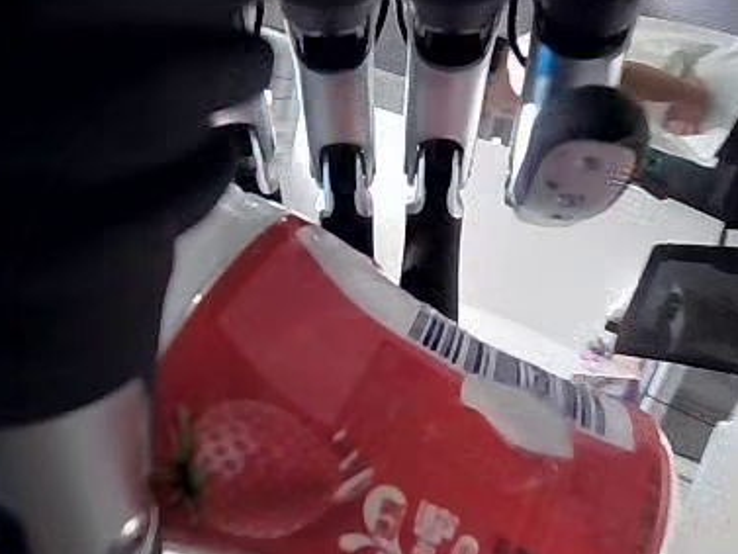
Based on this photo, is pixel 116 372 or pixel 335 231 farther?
pixel 335 231

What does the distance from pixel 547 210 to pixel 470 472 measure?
0.071m

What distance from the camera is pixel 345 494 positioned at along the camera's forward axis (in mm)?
90

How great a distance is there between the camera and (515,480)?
3.74 inches

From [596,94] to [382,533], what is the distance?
9.0cm

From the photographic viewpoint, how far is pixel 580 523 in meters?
0.095

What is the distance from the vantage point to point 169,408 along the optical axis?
8.7cm

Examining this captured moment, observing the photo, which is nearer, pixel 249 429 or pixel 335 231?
pixel 249 429

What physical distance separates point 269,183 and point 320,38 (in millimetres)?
42

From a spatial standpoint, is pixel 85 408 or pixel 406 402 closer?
pixel 85 408

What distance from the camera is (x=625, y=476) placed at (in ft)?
0.329

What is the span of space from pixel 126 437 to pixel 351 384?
0.116 ft

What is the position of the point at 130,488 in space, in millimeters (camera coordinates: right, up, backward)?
(-31, -27, -74)

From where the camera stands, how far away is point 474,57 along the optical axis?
0.454 feet

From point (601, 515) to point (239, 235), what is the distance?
0.073 meters

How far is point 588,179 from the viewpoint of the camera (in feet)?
0.429

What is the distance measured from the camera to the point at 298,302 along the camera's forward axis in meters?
0.096

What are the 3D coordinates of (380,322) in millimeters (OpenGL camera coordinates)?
(2, -8, -101)

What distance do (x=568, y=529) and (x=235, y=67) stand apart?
0.083 m

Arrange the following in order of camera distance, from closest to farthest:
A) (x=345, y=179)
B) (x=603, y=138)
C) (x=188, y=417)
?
(x=188, y=417) → (x=603, y=138) → (x=345, y=179)

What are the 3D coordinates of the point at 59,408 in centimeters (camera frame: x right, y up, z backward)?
(-3.4, -1.4, -6.3)

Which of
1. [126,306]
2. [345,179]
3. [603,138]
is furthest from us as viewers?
[345,179]

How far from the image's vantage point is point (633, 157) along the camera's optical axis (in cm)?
12.7
